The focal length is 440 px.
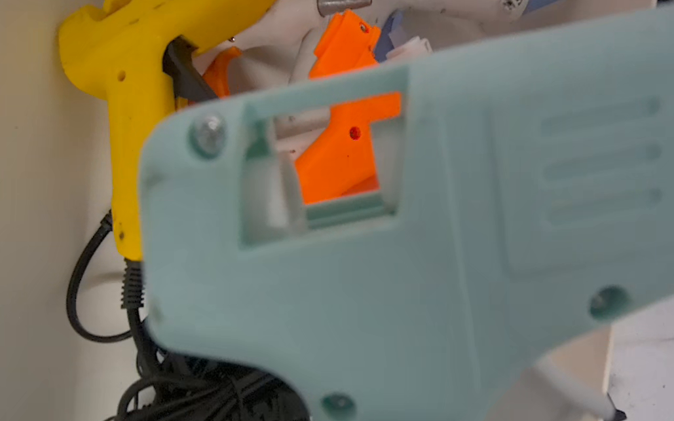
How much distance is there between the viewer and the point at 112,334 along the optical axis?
244 mm

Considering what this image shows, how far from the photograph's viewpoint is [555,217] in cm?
5.6

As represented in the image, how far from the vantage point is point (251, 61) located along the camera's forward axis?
0.214m

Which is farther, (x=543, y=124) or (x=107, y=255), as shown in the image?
(x=107, y=255)

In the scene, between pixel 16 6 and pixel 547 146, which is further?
pixel 16 6

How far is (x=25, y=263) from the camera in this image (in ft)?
0.638

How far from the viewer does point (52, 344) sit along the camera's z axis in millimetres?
213

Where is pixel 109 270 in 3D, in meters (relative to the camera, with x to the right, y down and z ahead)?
(-0.117, 0.030, 0.247)

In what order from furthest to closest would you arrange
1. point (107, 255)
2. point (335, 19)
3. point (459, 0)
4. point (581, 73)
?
point (107, 255), point (459, 0), point (335, 19), point (581, 73)

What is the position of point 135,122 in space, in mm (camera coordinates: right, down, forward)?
(-75, -30, 180)

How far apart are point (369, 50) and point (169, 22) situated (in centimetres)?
7.6

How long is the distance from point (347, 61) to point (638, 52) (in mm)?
134

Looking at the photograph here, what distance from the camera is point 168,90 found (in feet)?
0.595

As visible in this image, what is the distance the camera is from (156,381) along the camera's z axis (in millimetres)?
183

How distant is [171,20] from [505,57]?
6.15 inches

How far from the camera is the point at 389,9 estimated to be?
8.43 inches

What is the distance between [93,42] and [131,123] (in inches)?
1.43

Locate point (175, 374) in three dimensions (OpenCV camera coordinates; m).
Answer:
(-0.063, 0.062, 0.183)

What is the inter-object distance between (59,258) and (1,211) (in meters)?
0.041

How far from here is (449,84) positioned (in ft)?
0.186

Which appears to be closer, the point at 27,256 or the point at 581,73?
the point at 581,73

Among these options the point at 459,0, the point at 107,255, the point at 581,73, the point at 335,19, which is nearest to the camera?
the point at 581,73

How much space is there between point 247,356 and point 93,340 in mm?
208
